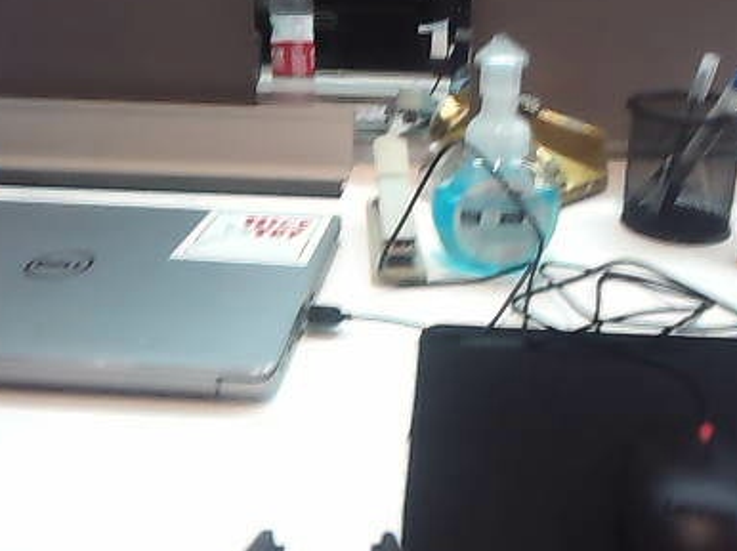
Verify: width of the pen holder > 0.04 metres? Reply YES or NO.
YES
